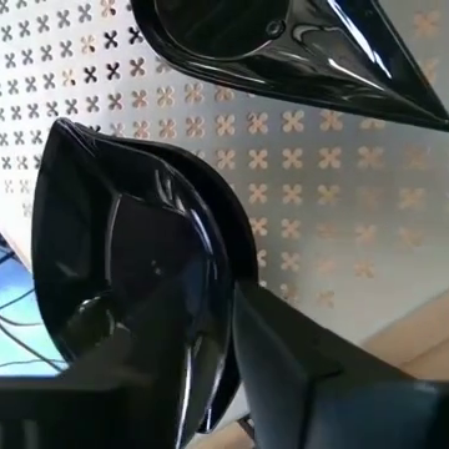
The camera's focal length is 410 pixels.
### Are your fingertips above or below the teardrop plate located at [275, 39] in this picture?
below

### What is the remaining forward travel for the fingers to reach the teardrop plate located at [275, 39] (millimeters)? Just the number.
25

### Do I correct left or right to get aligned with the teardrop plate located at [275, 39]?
right

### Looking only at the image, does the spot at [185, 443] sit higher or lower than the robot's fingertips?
lower

